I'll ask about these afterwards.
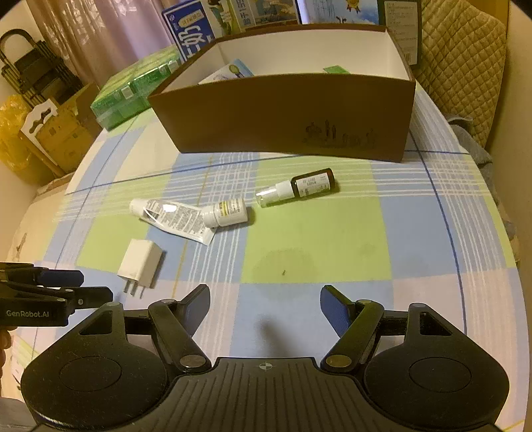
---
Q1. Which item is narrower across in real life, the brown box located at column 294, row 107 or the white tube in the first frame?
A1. the white tube

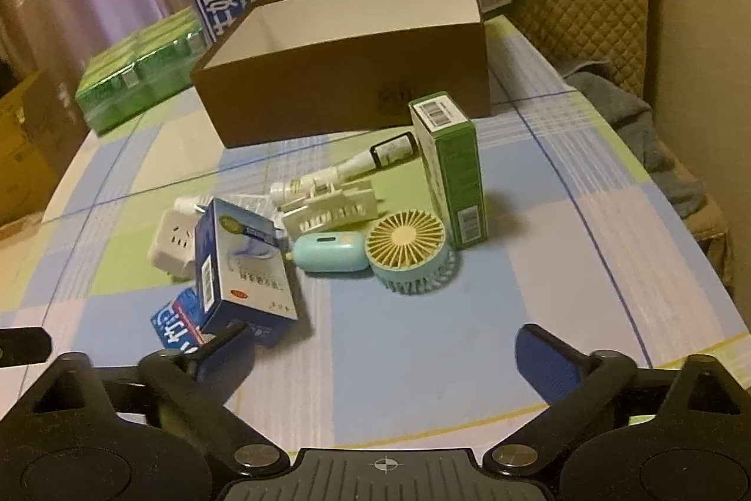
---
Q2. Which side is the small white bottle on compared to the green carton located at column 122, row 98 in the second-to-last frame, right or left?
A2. right

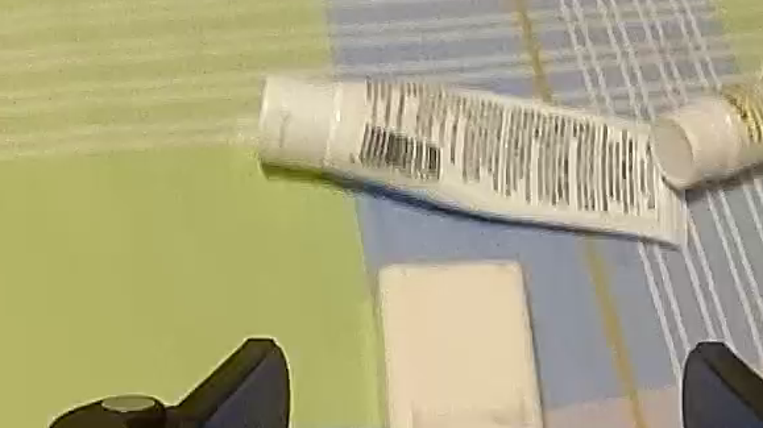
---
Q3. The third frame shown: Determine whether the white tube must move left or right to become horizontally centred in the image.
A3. left

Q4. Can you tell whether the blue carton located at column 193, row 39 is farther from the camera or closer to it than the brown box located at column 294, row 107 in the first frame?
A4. farther

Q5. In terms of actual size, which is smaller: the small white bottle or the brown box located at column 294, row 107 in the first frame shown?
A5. the small white bottle

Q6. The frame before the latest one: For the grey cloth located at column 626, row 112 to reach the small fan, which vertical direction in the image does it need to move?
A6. down

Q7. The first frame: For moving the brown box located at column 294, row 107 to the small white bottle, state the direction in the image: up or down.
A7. down

